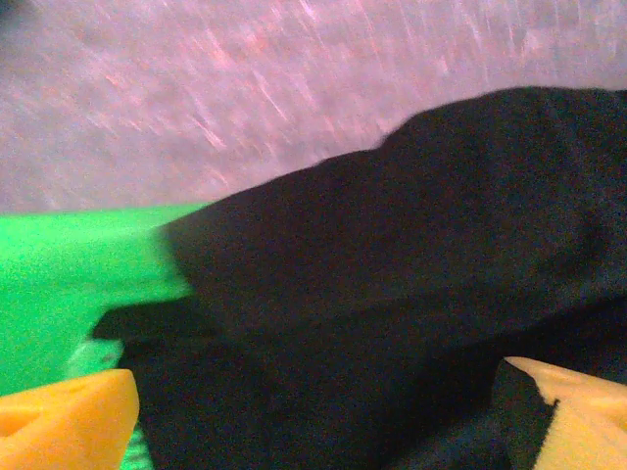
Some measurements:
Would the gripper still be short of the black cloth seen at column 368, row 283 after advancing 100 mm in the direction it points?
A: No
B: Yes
A
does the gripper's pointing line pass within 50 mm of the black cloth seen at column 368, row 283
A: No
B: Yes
B
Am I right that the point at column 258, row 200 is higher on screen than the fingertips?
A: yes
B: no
A
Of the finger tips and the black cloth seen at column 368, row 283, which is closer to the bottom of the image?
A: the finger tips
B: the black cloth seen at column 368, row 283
A
